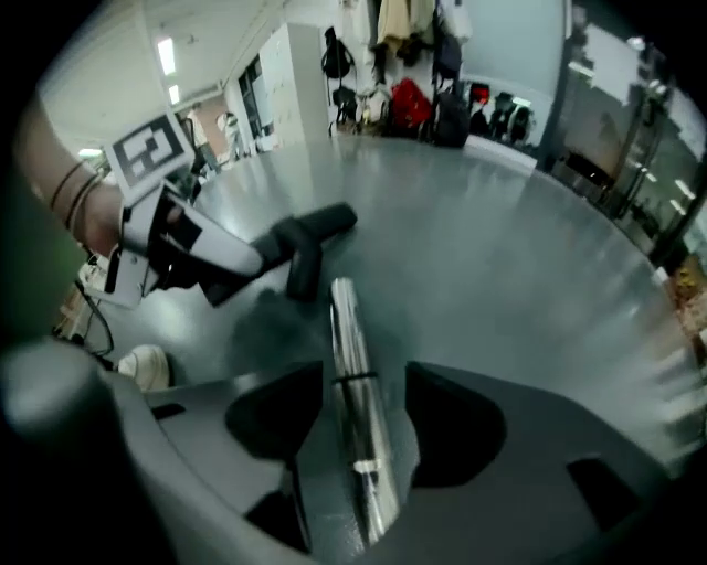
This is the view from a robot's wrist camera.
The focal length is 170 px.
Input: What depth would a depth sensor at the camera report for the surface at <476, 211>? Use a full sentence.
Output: The camera is separated from the surface at <476, 211> by 36.1 centimetres.
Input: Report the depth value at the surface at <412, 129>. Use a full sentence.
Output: The distance between the lens and the surface at <412, 129> is 107.1 centimetres.
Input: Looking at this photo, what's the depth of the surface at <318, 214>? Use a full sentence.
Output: The surface at <318, 214> appears at a camera distance of 25.7 centimetres.
